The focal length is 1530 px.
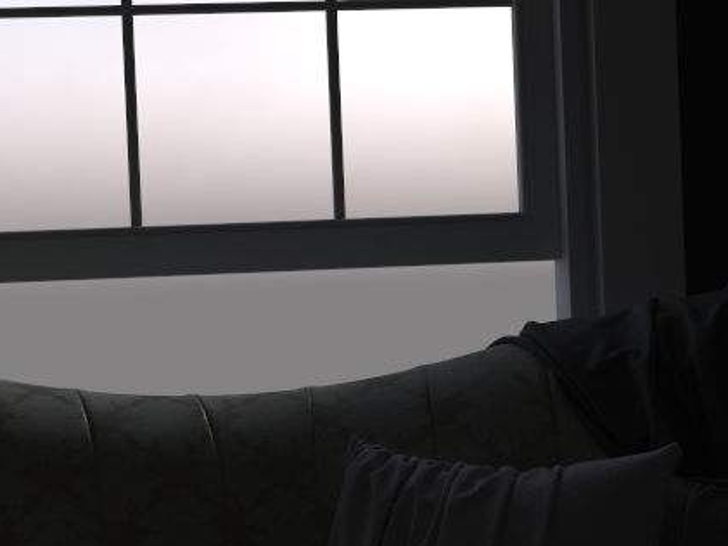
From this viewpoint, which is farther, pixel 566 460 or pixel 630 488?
pixel 566 460

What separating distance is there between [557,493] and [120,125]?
4.36ft

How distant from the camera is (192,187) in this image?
3.19 meters

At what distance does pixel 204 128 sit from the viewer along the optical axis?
3.20 meters

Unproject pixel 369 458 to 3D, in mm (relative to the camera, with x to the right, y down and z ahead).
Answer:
(8, 298, 2457)

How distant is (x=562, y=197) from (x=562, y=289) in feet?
0.64

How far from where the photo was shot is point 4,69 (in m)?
3.12

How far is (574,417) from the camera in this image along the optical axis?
263cm

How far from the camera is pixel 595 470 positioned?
2323 millimetres

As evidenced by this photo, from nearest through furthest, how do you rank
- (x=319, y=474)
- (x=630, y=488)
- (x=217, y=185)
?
(x=630, y=488) < (x=319, y=474) < (x=217, y=185)

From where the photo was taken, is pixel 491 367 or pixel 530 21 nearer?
pixel 491 367

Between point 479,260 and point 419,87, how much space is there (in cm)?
39

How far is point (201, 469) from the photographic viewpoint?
2552 millimetres

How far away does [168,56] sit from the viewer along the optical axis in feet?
10.4

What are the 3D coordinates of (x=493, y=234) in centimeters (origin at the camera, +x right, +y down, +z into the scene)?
(27, -8, 328)

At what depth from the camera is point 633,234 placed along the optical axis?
3.25m

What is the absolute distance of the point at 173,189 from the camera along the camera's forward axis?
10.4 ft

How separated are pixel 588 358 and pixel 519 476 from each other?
1.23 ft

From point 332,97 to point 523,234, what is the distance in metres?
0.50

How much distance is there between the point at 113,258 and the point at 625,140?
1.09 meters

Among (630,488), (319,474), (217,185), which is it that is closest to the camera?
(630,488)

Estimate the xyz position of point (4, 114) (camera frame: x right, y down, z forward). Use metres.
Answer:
(-0.74, -0.33, 3.12)

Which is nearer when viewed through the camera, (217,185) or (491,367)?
(491,367)
